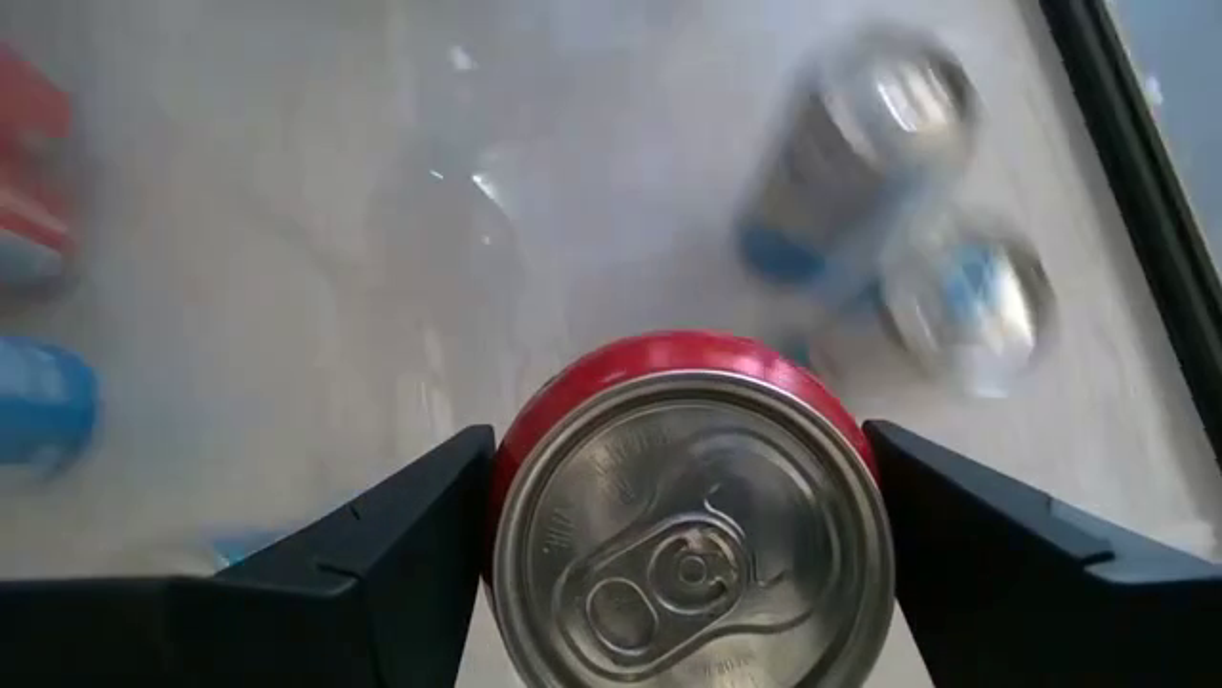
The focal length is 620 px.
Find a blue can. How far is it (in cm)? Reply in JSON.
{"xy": [48, 381], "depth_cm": 25.5}
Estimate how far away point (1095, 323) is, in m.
0.320
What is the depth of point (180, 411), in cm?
29.3
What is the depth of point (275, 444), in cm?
29.1
